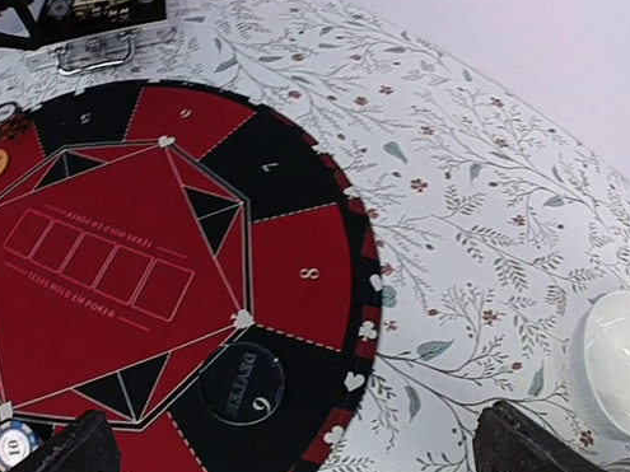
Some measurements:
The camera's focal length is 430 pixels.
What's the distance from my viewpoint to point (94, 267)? 32.6 cm
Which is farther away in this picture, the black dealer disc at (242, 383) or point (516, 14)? point (516, 14)
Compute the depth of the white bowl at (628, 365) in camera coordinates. 28.9 cm
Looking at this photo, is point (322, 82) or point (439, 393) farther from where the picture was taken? point (322, 82)
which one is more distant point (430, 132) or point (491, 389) point (430, 132)
